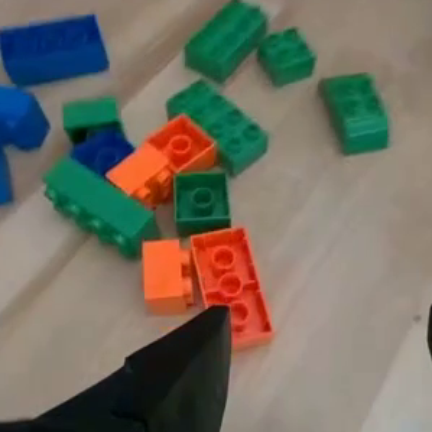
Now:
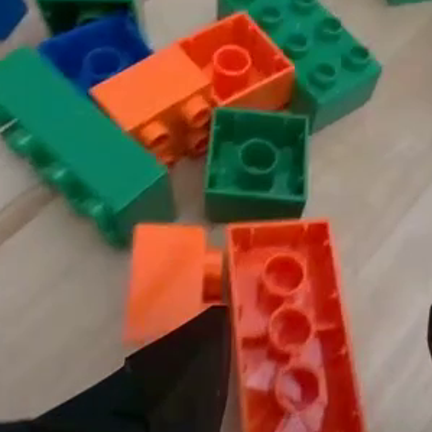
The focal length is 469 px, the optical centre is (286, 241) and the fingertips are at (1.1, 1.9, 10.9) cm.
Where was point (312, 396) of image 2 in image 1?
[244, 316]
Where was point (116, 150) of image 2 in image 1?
[124, 206]
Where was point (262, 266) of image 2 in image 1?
[211, 256]
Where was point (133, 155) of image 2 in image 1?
[134, 206]
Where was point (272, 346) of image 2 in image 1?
[220, 293]
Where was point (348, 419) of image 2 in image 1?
[264, 324]
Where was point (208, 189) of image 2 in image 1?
[177, 219]
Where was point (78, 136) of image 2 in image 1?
[103, 201]
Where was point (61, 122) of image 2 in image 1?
[92, 194]
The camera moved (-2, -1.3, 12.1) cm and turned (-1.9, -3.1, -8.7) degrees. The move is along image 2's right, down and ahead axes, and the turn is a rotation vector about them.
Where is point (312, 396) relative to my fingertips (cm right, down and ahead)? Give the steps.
Same point in image 1: (244, 316)
Lens distortion: small
Corrected for the turn = (244, 316) rotated by (1.9, 3.1, 8.7) degrees = (260, 295)
Parallax in y = 295 − 396 = -101 px
Pixels from centre = 295 − 241 = 54 px
Depth = (focal length × move down − pixels from centre × move ahead) ÷ parallax = (469 × (-1.3) − 54 × 12.1) ÷ (-101) = (-609.7 − 653.4) ÷ (-101) = -1263.1 ÷ (-101) = 12.5 cm
Right of the camera = (x − centre x) × depth ÷ focal length = (312 − 286) × 12.5 ÷ 469 = 0.7 cm
Down from the camera = (y − centre y) × depth ÷ focal length = (396 − 241) × 12.5 ÷ 469 = 4.1 cm
From the fingertips = (right, down, depth) − fingertips = (0.7, 4.1, 12.5) − (1.1, 1.9, 10.9) = (-0.4, 2.2, 1.6) cm
Is that point where the fingertips would close? no
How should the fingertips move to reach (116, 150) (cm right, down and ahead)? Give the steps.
Same point in image 1: (124, 206)
Lens distortion: small
Corrected for the turn = (124, 206) rotated by (1.9, 3.1, 8.7) degrees = (159, 169)
Parallax in x = 159 − 116 = 43 px
Pixels from centre = 159 − 286 = -127 px
Depth = (focal length × move right − pixels from centre × move ahead) ÷ parallax = (469 × (-2) − (-127) × 12.1) ÷ 43 = (-938 − (-1536.7)) ÷ 43 = 598.7 ÷ 43 = 13.9 cm
Right of the camera = (x − centre x) × depth ÷ focal length = (116 − 286) × 13.9 ÷ 469 = -5.0 cm
Down from the camera = (y − centre y) × depth ÷ focal length = (150 − 241) × 13.9 ÷ 469 = -2.7 cm
From the fingertips = (right, down, depth) − fingertips = (-5.0, -2.7, 13.9) − (1.1, 1.9, 10.9) = (-6.1, -4.6, 3.0) cm
Is that point where the fingertips would close? no
